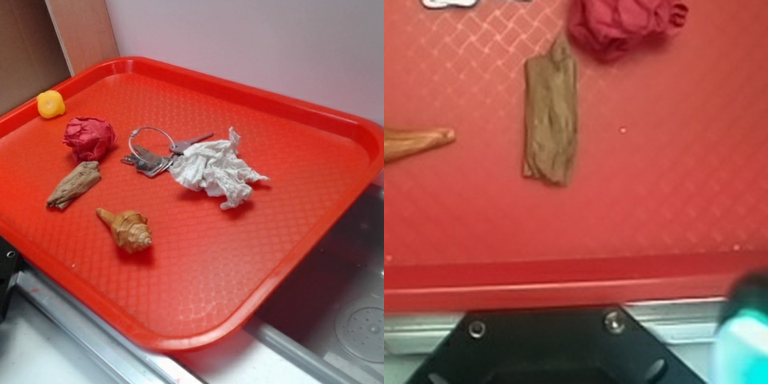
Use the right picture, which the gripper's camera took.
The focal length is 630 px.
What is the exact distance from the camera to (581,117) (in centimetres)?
27.6

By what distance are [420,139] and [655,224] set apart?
109 millimetres

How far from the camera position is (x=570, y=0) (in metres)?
0.28

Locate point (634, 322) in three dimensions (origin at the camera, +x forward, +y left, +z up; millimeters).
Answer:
(271, -25, -55)

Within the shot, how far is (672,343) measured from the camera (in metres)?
0.28

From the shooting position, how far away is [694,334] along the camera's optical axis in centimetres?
28.5

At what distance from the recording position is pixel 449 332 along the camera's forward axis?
10.47 inches

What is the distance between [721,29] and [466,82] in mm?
117

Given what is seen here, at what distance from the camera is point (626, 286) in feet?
0.87

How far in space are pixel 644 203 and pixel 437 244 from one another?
0.302 feet

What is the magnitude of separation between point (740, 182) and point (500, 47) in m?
0.12

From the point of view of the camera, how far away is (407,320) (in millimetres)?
268

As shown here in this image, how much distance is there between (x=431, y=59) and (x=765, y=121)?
151 millimetres

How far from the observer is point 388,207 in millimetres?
266

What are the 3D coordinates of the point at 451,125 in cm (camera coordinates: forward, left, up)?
(26.9, 5.4, 2.9)

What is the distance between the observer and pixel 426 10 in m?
0.27

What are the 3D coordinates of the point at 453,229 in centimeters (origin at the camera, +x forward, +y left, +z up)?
(27.0, 5.3, -1.7)

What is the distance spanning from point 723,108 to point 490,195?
0.11m
